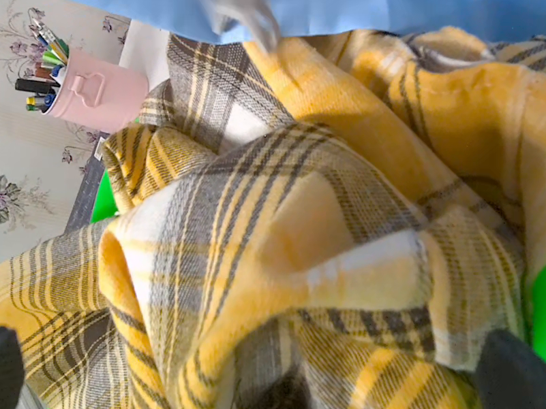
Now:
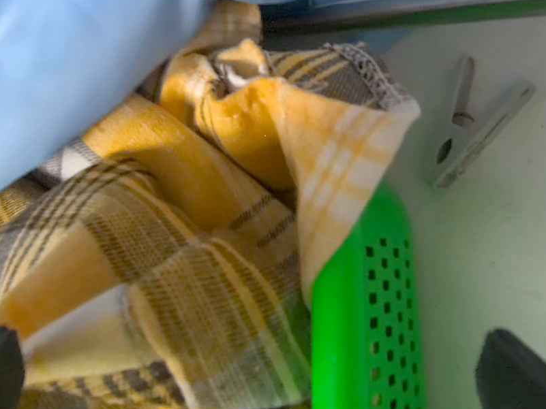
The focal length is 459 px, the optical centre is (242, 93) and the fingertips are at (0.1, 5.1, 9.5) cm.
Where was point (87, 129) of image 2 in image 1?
[285, 85]
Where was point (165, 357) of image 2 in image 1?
[435, 304]
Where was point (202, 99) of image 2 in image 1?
[401, 76]
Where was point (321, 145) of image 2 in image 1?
out of view
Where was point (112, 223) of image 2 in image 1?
[344, 178]
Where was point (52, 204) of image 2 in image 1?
[259, 154]
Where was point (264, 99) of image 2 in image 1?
[491, 83]
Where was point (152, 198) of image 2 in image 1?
[367, 161]
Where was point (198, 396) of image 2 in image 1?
[453, 346]
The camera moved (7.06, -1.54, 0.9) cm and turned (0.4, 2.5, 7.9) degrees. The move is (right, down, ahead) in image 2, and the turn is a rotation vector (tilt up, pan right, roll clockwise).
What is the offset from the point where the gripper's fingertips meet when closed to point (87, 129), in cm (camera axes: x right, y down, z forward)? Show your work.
Match in image 1: (285, 85)
Lens distortion: small
Without the rotation = (285, 85) rotated by (-0.4, -2.5, -7.9) degrees = (264, 84)
Disparity in x = 264 - 87 = 177 px
Pixels from centre = 264 - 242 = 22 px
Depth = (focal length * move right - pixels from centre * move ahead) / disparity = (459 * 7.06 - 22 * 0.9) / 177 = (3240.54 - 19.8) / 177 = 3220.74 / 177 = 18.2 cm
Right of the camera = (x - centre x) * depth / focal length = (87 - 242) * 18.2 / 459 = -6.1 cm
Down from the camera = (y - centre y) * depth / focal length = (129 - 93) * 18.2 / 459 = 1.4 cm
Offset = (right, down, depth) - fingertips = (-6.1, 1.4, 18.2) - (0.1, 5.1, 9.5) = (-6.2, -3.7, 8.7) cm
Between the fingers? no
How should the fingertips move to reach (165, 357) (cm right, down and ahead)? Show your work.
Match in image 1: (435, 304)
Lens distortion: small
Without the rotation = (435, 304) rotated by (-0.4, -2.5, -7.9) degrees = (439, 277)
Disparity in x = 439 - 165 = 274 px
Pixels from centre = 439 - 242 = 197 px
Depth = (focal length * move right - pixels from centre * move ahead) / disparity = (459 * 7.06 - 197 * 0.9) / 274 = (3240.54 - 177.3) / 274 = 3063.24 / 274 = 11.2 cm
Right of the camera: about -1.9 cm
Down from the camera: about 6.0 cm
Offset = (right, down, depth) - fingertips = (-1.9, 6.0, 11.2) - (0.1, 5.1, 9.5) = (-2.0, 0.9, 1.7) cm
Between the fingers? maybe
